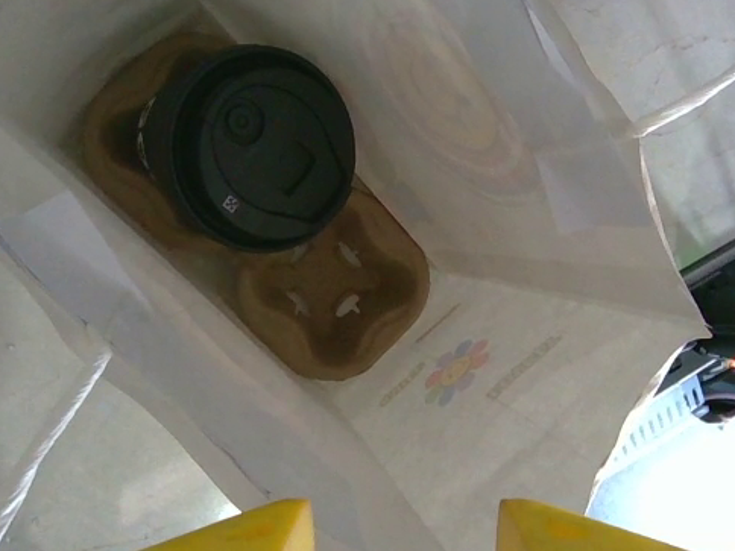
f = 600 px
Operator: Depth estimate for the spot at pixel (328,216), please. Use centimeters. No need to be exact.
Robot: 27 cm
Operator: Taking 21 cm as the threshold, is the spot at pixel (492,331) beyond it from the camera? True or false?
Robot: True
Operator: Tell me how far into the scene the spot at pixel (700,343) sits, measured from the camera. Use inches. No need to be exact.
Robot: 19 in
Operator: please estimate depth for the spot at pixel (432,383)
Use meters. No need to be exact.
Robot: 0.29 m
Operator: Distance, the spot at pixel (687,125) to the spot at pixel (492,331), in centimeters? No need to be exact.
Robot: 33 cm
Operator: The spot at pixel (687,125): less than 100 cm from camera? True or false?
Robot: True
